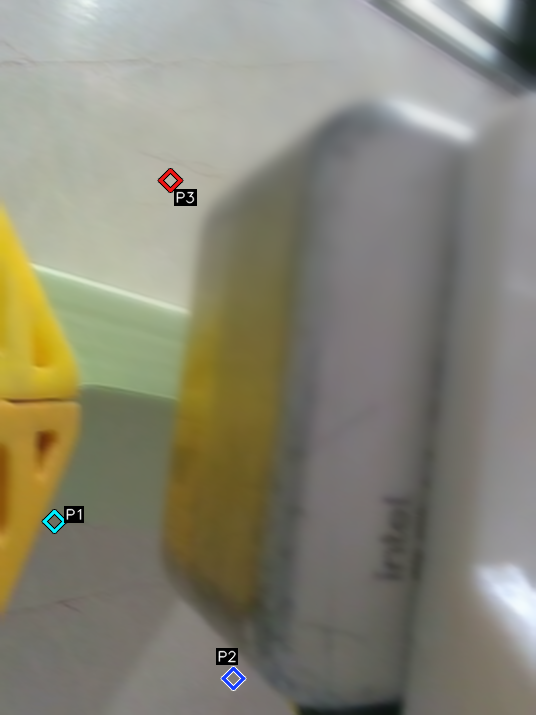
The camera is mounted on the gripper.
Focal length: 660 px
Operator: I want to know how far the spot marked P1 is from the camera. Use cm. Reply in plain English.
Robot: The estimated depth of the spot marked P1 from the camera is 22.5 centimetres.
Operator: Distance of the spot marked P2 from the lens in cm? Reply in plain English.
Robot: The estimated depth of the spot marked P2 from the camera is 26.7 centimetres.
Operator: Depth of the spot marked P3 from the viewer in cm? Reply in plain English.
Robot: From where the picture was taken, the spot marked P3 is about 23.9 centimetres away.
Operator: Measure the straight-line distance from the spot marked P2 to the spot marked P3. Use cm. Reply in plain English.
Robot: Taking depth into account, the spot marked P2 and the spot marked P3 are 20.0 centimetres apart.
